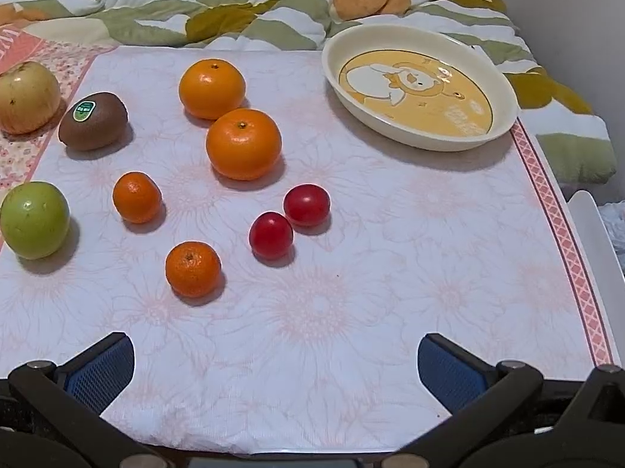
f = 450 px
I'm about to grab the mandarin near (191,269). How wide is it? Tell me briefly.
In reality, the mandarin near (191,269) is 36 mm wide.
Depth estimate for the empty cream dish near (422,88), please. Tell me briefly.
The distance between the lens and the empty cream dish near (422,88) is 439 mm.
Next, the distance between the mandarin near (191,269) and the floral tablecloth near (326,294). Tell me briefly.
From the mandarin near (191,269) to the floral tablecloth near (326,294) it is 92 mm.
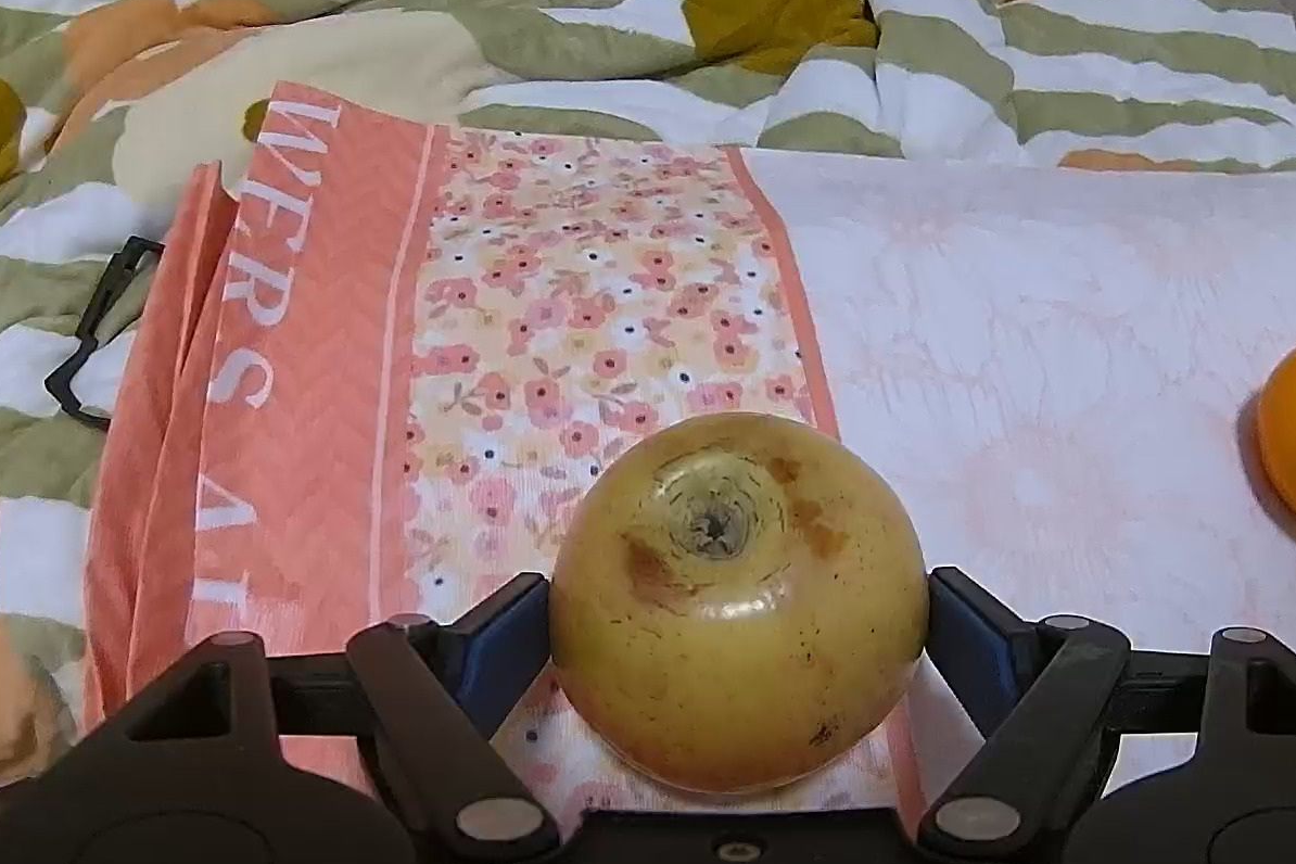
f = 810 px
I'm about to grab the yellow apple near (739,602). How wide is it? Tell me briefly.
In reality, the yellow apple near (739,602) is 65 mm wide.
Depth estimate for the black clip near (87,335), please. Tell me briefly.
The distance between the lens and the black clip near (87,335) is 410 mm.
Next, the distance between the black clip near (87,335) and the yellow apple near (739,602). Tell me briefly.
From the black clip near (87,335) to the yellow apple near (739,602) it is 529 mm.
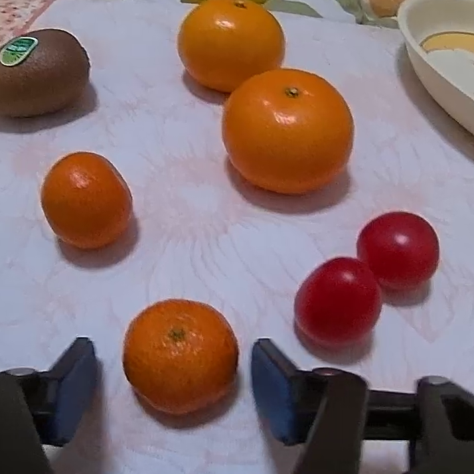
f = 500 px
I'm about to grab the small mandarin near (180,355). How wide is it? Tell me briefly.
In reality, the small mandarin near (180,355) is 36 mm wide.
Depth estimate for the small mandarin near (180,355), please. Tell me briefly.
The distance between the lens and the small mandarin near (180,355) is 143 mm.
